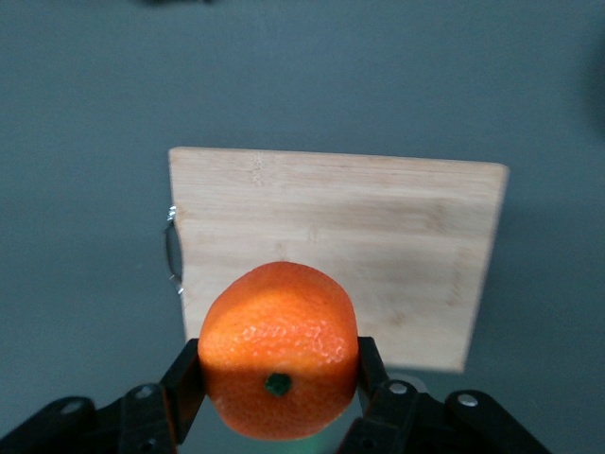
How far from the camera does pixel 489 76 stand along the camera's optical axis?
331mm

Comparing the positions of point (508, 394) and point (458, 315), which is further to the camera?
point (508, 394)

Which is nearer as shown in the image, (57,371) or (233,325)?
(233,325)

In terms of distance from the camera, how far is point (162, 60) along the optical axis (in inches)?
13.92

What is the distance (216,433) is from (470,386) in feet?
1.14

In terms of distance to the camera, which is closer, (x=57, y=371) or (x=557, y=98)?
(x=557, y=98)

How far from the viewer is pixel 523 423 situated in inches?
17.86

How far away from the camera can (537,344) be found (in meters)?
0.41

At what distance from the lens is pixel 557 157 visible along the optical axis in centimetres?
34.8

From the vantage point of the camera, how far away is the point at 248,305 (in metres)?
0.14

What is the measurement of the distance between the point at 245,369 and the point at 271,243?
0.27 meters

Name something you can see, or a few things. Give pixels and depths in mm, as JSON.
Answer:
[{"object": "board", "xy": [379, 235], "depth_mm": 377}, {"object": "orange", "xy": [280, 351], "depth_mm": 128}]

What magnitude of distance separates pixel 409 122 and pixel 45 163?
0.39m

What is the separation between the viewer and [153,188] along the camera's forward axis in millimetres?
398

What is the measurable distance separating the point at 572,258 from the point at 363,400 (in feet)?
1.16

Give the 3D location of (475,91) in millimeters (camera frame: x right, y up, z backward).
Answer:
(157, 129, -336)

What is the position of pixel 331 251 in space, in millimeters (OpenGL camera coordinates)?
(27, -21, -388)

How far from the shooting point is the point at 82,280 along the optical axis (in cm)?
44.8
